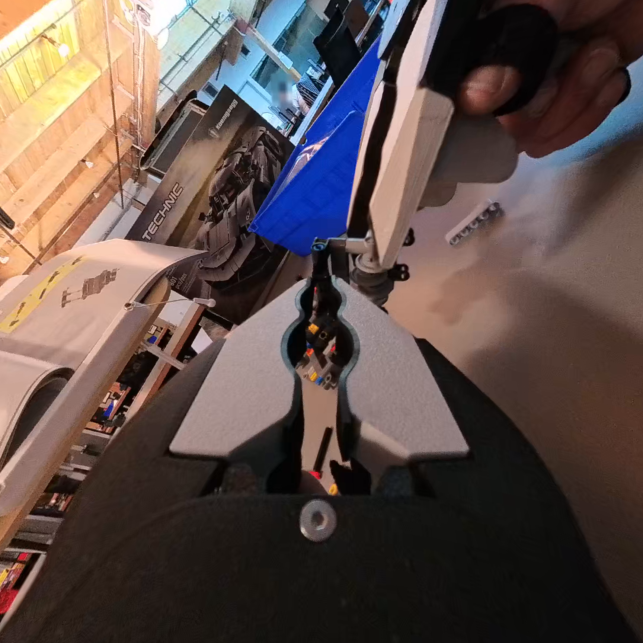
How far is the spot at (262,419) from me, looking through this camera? about 2.8 inches
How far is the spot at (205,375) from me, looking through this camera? about 3.2 inches
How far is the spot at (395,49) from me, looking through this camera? about 5.8 inches
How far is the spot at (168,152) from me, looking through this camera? about 29.4 inches
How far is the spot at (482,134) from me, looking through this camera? about 4.8 inches
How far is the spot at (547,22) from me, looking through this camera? about 4.1 inches
